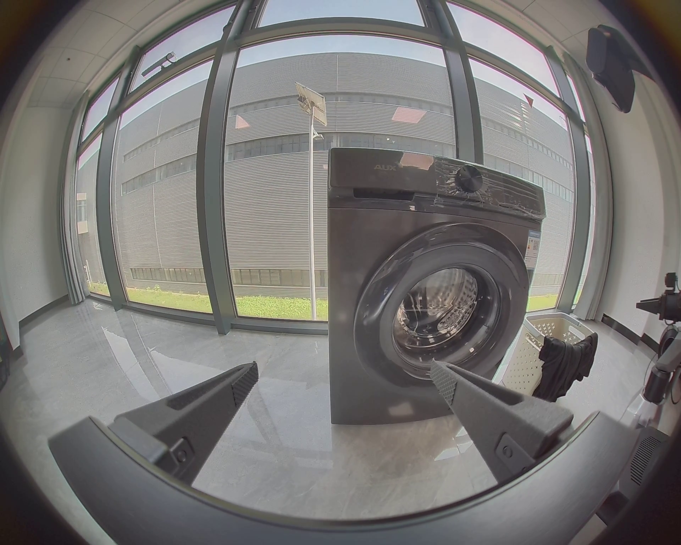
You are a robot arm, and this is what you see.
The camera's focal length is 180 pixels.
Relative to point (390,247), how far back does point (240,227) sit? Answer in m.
Point (240,227) is more remote from the camera than point (390,247) by 0.653 m.
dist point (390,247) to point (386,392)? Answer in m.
The vector from point (390,247) to point (386,392) has a length of 0.426 m.
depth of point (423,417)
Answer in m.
Point (423,417) is at a depth of 0.529 m.
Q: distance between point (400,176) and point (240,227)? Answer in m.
The actual distance between point (400,176) and point (240,227) is close to 1.007 m.
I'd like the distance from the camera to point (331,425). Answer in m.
Point (331,425) lies at roughly 0.549 m from the camera.
